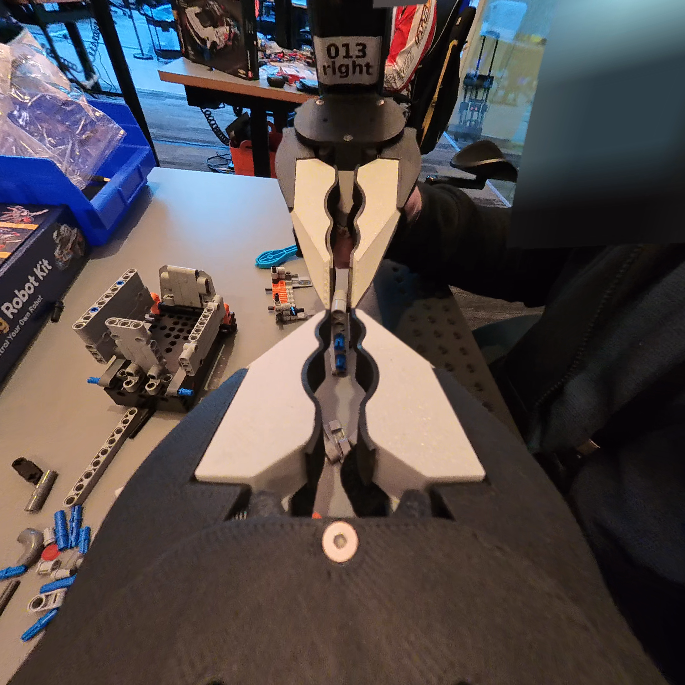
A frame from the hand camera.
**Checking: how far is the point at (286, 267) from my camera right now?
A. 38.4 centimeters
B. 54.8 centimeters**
A

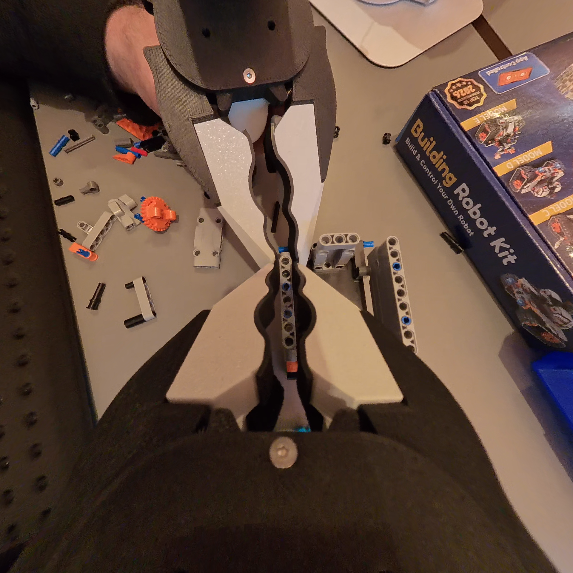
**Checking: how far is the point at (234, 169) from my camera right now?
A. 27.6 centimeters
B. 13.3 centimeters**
B

